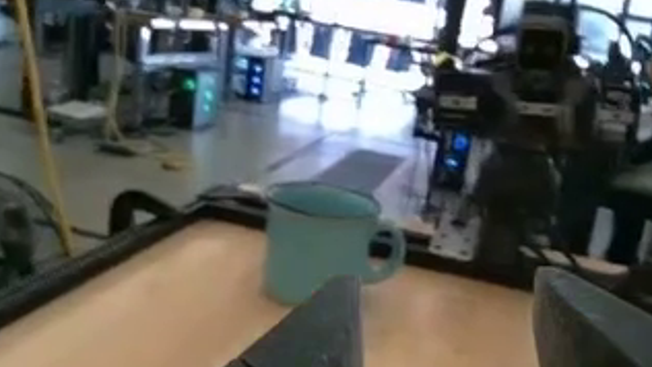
Q: Estimate the camera's range to the spot at pixel (x=211, y=23).
A) 17.3 m
B) 2.9 m
C) 5.2 m
D) 9.5 m
A: C) 5.2 m
Q: From this vantage point, how far off is the spot at pixel (x=225, y=114)?
A) 24.3 m
B) 2.8 m
C) 11.7 m
D) 5.7 m
A: D) 5.7 m
Q: Calculate the distance from the spot at pixel (x=448, y=104) to the spot at pixel (x=38, y=345).
A) 0.4 m
B) 0.3 m
A: A) 0.4 m
Q: How much farther off is the spot at pixel (x=98, y=201) than the spot at pixel (x=448, y=104)?
A) 0.7 m
B) 3.0 m
C) 1.5 m
D) 0.4 m
A: B) 3.0 m
Q: What margin of depth does the spot at pixel (x=21, y=147) have over the spot at pixel (x=518, y=254)?
A) 3.6 m
B) 2.0 m
A: A) 3.6 m
